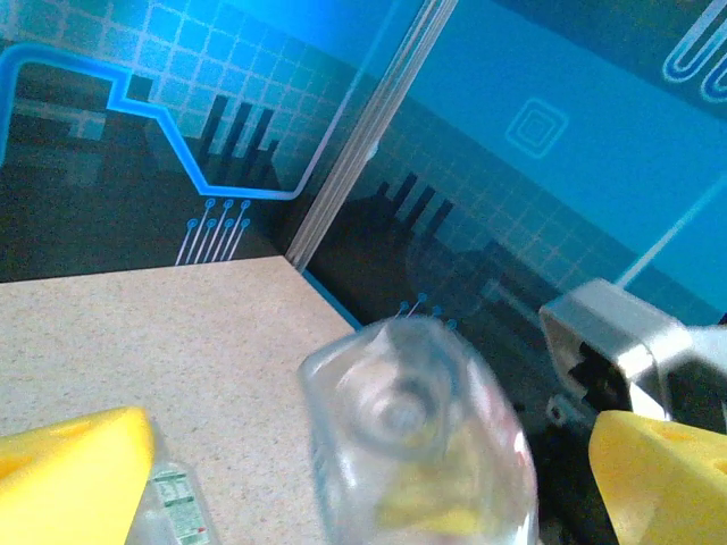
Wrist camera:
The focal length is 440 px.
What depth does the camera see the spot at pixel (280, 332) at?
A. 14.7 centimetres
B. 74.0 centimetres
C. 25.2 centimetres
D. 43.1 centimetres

B

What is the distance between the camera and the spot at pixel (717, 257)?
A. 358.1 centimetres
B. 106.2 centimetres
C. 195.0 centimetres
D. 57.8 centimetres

D

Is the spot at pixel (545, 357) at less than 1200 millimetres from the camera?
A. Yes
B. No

A

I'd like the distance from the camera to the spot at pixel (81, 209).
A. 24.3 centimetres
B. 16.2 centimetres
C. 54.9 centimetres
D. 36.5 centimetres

C

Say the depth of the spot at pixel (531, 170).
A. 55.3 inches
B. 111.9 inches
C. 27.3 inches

C

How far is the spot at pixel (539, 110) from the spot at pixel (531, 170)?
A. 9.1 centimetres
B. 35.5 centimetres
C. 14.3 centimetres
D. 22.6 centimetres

A

